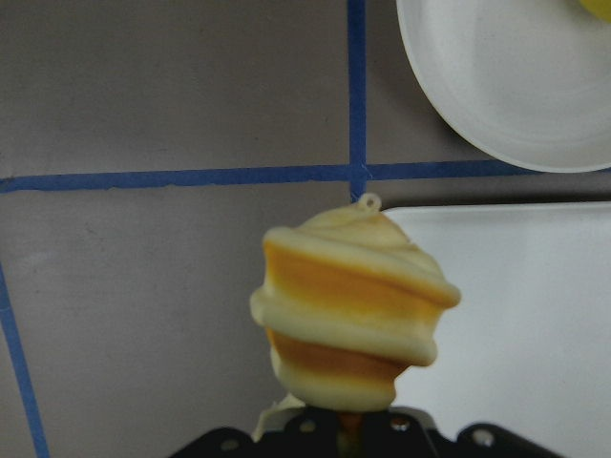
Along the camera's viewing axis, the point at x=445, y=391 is 12.6 inches out.
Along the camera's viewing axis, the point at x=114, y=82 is 10.1 inches out.
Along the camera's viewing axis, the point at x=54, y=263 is 11.4 inches out.
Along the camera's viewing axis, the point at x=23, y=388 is 12.5 inches out.
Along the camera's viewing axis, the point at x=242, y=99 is 10.3 inches out.
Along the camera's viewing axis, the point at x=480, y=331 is 12.0 inches out.
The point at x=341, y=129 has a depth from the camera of 10.5 inches.
